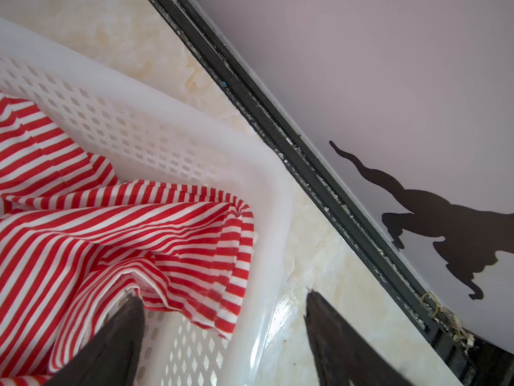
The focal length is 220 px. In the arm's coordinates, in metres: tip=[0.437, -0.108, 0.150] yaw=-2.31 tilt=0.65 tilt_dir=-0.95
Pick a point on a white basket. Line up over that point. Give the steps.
White basket: pixel (159, 141)
Going straight down, the gripper lands at: (209, 275)
Gap right in the picture ≈ -0.036 m
Gap up in the picture ≈ 0.087 m
Picture right, in the arm's axes = (cos(yaw), sin(yaw)) = (cos(-2.31), sin(-2.31)) = (-0.674, -0.739)
Picture up, in the arm's axes = (-sin(yaw), cos(yaw)) = (0.739, -0.674)
Move = gap right * picture right + gap up * picture up = -0.036 * (-0.674, -0.739) + 0.087 * (0.739, -0.674) = (0.089, -0.032) m
New position = tip + move = (0.437, -0.108) + (0.089, -0.032) = (0.526, -0.140) m
Length of the move = sqrt(0.089^2 + (-0.032)^2) = 0.095 m
Already lined up (within 0.02 m)? 0.095 >= 0.02, so no
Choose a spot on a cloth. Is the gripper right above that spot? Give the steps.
Cloth: pixel (42, 238)
Going straight down, the gripper lands at: (209, 275)
Gap right in the picture ≈ -0.119 m
Gap up in the picture ≈ 0.024 m
Picture right, in the arm's axes = (cos(yaw), sin(yaw)) = (cos(-2.31), sin(-2.31)) = (-0.674, -0.739)
Picture up, in the arm's axes = (-sin(yaw), cos(yaw)) = (0.739, -0.674)
Move = gap right * picture right + gap up * picture up = -0.119 * (-0.674, -0.739) + 0.024 * (0.739, -0.674) = (0.098, 0.072) m
New position = tip + move = (0.437, -0.108) + (0.098, 0.072) = (0.535, -0.036) m
Length of the move = sqrt(0.098^2 + 0.072^2) = 0.122 m
Lined up (within 0.02 m)? 0.122 >= 0.02, so no
